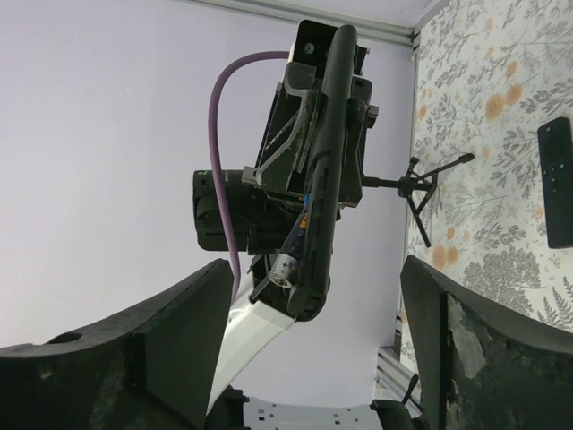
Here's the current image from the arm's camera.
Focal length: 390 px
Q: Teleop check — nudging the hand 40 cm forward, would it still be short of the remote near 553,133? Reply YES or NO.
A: NO
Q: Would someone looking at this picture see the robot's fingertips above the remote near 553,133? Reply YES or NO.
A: NO
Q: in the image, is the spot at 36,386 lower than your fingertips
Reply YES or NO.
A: YES
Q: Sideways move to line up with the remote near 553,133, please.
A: 27.8 cm right
